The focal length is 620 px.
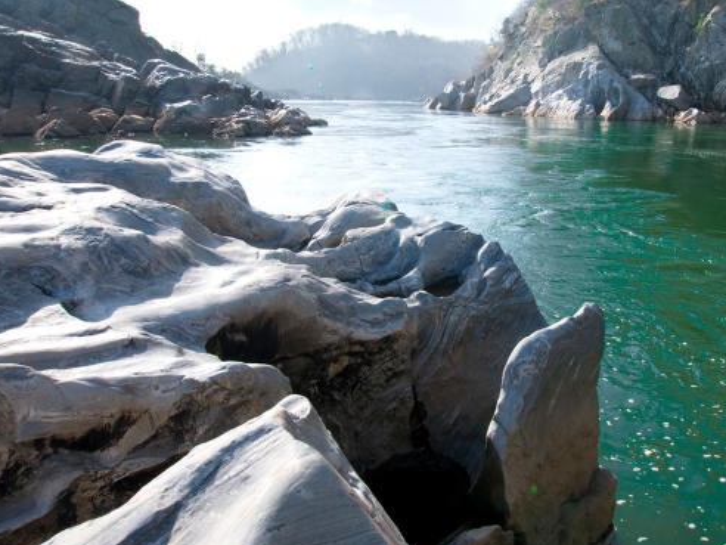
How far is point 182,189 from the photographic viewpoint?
6.23 m

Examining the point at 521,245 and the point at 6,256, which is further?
the point at 521,245

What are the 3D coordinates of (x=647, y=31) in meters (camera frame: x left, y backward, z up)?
(-21.59, -43.90, 18.24)

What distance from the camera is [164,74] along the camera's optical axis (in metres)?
38.1

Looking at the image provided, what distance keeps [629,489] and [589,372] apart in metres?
1.25

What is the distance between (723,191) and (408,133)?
74.0 feet

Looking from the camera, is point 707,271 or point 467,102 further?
point 467,102

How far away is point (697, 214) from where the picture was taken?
13.4 m

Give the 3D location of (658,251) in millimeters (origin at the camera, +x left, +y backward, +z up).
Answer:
(-5509, -10814, 389)

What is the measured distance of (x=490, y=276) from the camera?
5.68 m

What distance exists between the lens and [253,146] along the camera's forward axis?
29.0 metres

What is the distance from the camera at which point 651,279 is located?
944 centimetres

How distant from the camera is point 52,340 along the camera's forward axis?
130 inches

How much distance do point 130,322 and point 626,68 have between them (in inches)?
1878

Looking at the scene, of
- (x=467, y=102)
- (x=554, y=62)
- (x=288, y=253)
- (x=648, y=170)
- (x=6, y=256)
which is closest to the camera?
(x=6, y=256)

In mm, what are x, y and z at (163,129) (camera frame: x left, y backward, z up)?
(10043, -33369, 7443)

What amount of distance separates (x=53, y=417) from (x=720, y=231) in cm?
1261

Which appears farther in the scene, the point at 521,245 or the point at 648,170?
the point at 648,170

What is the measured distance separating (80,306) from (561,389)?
310 cm

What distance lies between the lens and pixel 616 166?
2058cm

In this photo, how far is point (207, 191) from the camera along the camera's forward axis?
20.6 feet

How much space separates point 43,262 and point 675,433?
17.4 feet

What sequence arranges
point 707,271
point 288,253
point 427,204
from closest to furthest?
point 288,253
point 707,271
point 427,204
